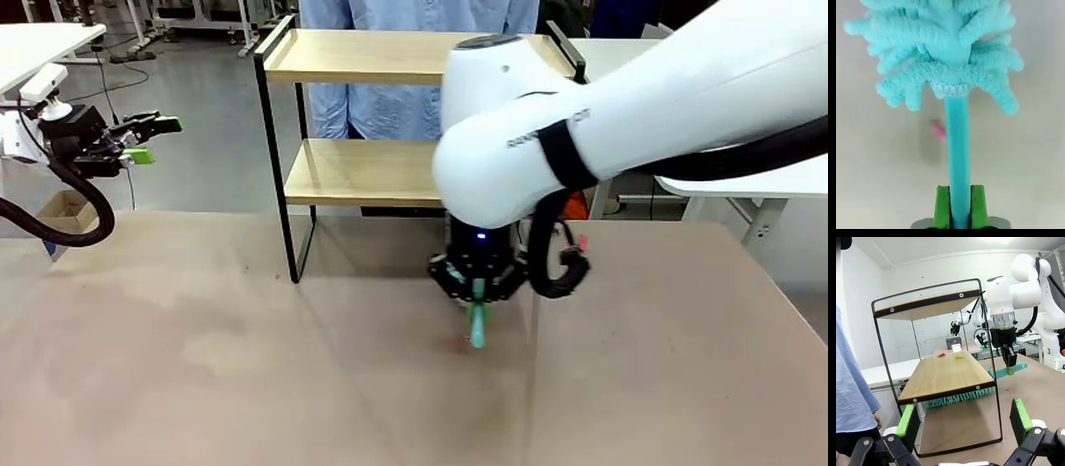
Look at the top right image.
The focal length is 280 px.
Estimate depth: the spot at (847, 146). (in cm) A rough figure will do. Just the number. 21
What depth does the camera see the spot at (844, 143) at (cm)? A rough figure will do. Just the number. 21
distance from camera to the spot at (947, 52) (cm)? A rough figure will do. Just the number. 11
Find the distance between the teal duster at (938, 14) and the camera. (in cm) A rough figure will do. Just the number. 11
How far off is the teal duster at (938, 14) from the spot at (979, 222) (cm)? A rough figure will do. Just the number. 9
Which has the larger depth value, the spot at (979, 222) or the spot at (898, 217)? spot at (898, 217)
